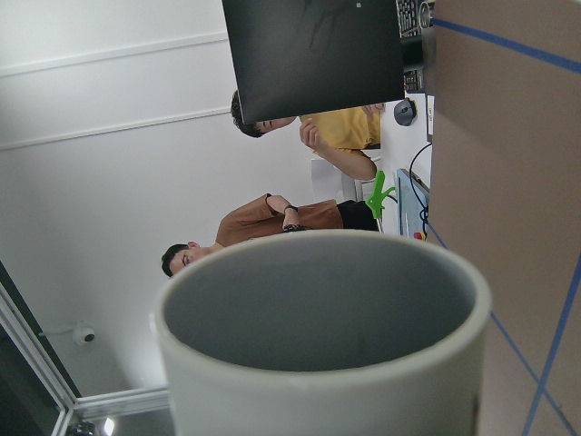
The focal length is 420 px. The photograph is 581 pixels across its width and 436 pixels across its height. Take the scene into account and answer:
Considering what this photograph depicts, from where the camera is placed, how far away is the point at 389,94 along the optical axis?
805 mm

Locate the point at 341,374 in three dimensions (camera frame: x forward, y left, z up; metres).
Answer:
(0.080, -0.010, -0.030)

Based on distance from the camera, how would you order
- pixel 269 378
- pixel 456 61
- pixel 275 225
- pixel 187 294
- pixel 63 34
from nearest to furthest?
pixel 269 378 → pixel 187 294 → pixel 456 61 → pixel 275 225 → pixel 63 34

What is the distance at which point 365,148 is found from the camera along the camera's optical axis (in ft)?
5.362

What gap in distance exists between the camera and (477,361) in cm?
10.4

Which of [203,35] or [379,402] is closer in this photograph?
[379,402]

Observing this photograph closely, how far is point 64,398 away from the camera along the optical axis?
1298mm

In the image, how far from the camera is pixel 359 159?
1.627 m

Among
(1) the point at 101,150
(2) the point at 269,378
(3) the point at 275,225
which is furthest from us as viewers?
(1) the point at 101,150

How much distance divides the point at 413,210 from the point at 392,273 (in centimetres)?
111.2

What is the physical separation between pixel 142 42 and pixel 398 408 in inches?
106.11

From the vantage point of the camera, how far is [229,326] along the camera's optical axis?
0.467 ft

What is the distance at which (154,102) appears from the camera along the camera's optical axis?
256.4 centimetres

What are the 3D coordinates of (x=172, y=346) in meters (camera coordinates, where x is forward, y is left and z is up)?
(0.097, 0.028, -0.030)

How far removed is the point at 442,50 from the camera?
689mm

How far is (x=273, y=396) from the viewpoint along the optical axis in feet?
0.254

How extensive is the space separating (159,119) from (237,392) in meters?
2.731

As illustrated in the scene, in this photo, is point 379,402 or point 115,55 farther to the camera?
point 115,55

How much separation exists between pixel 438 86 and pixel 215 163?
219.7cm

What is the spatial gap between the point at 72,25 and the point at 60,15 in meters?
0.073

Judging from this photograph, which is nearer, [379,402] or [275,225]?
[379,402]

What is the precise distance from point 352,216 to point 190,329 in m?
2.023

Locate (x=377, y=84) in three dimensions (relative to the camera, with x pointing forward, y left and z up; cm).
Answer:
(79.8, -16.3, 25.2)
